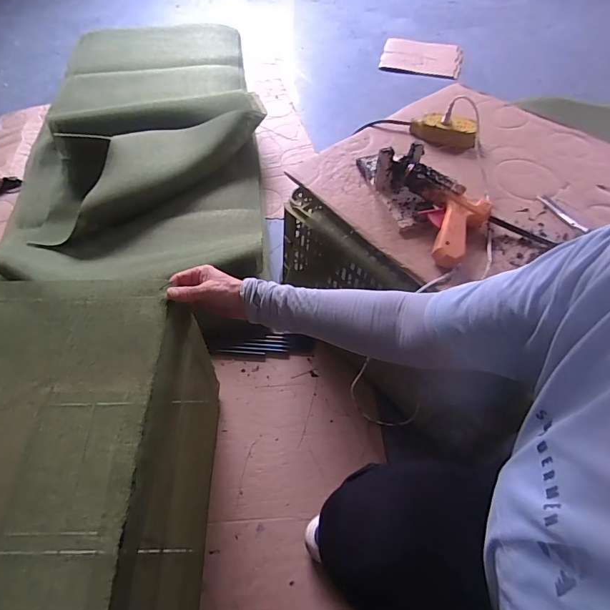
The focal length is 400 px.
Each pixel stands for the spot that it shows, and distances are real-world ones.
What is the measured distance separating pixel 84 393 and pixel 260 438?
44.8 centimetres

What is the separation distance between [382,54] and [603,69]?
90.6 centimetres

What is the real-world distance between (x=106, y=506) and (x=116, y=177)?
2.970 feet

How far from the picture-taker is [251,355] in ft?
3.07

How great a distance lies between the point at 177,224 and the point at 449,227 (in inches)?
28.54

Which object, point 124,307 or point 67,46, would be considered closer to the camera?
point 124,307

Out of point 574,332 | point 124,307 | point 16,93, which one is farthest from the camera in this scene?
point 16,93

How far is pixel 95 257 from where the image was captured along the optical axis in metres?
1.02

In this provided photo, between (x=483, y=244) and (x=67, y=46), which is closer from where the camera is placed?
(x=483, y=244)

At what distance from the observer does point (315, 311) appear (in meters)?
0.52

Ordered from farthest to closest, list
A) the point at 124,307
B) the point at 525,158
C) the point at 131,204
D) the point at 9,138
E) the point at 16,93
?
the point at 16,93
the point at 9,138
the point at 131,204
the point at 525,158
the point at 124,307

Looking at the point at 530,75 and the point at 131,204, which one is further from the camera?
the point at 530,75

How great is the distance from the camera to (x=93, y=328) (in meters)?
0.51

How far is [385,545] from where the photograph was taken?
1.173ft

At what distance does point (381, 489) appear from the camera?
0.40 metres

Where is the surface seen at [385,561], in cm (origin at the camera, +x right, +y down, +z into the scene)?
(6.8, 22.2, 34.7)

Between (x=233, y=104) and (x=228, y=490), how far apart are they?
1.20 metres

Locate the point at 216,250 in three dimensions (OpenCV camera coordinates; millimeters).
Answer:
(-220, -132, 965)

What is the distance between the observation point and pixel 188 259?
3.134 feet

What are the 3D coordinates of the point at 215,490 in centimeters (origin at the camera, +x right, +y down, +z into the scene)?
(-17.8, 36.5, 76.9)

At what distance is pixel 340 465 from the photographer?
0.81 metres

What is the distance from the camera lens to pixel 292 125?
1.45 metres

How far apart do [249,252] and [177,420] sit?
41.8cm
